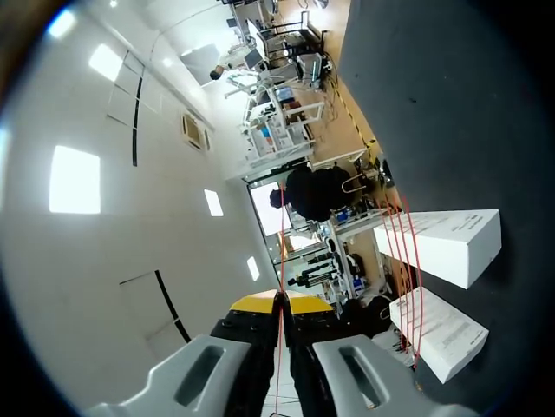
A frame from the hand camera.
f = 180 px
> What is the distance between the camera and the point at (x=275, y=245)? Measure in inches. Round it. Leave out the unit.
231
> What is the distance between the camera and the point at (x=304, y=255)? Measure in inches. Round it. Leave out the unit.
223
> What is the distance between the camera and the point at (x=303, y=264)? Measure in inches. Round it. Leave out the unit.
225
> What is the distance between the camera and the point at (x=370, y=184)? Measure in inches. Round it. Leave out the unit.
84
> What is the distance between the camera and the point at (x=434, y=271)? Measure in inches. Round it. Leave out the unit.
7
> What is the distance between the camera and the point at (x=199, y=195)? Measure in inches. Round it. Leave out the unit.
126
